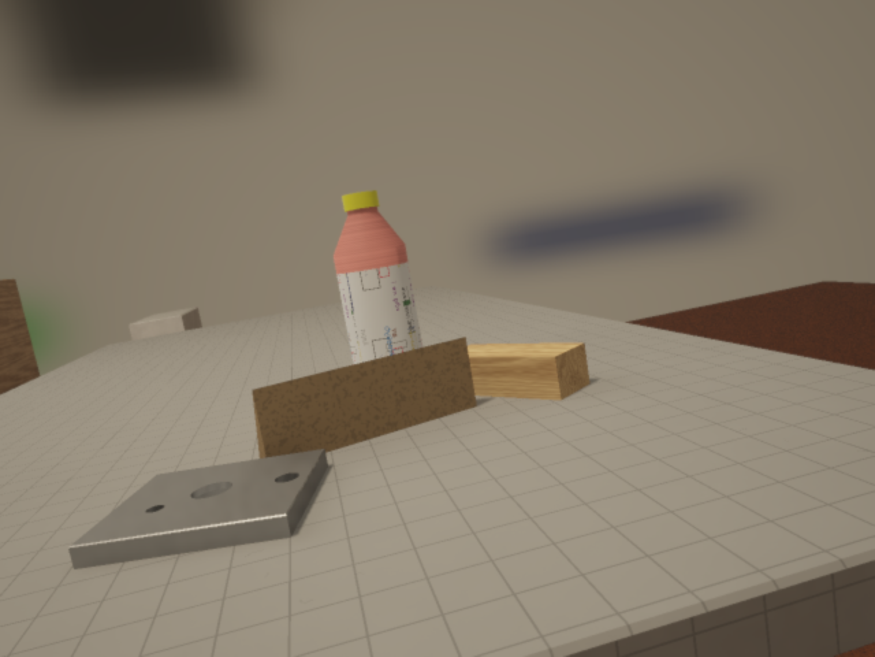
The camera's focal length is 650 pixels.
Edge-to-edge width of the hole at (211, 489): 1.9 centimetres
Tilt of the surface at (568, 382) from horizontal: 90 deg
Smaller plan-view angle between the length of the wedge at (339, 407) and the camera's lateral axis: 27 deg
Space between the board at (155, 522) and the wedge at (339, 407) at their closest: 0.9 centimetres
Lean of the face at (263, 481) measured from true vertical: 90 deg
